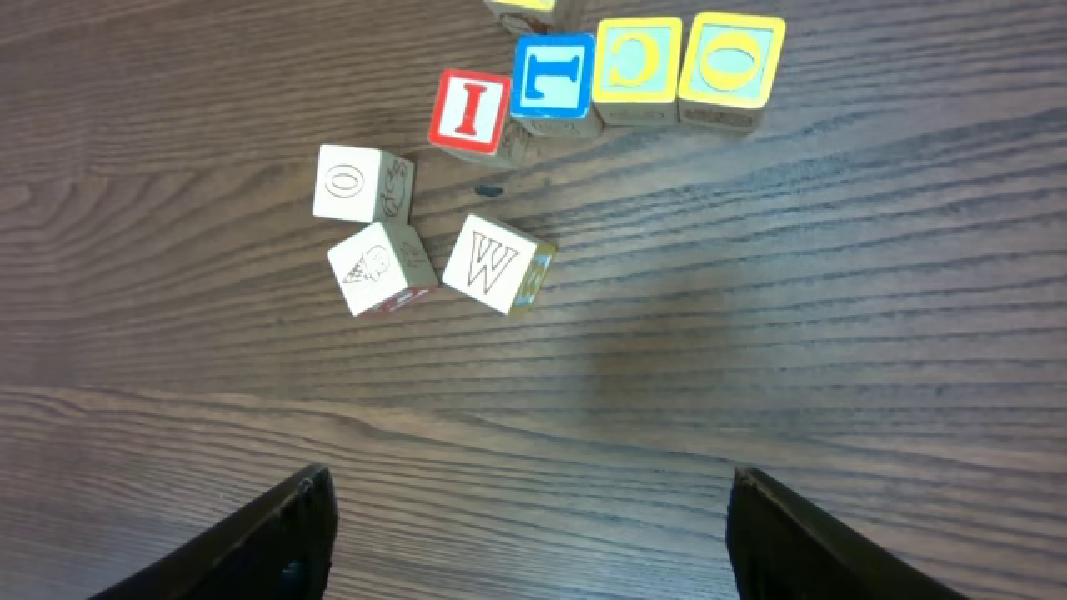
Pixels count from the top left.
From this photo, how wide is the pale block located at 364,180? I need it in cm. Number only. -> 3.9
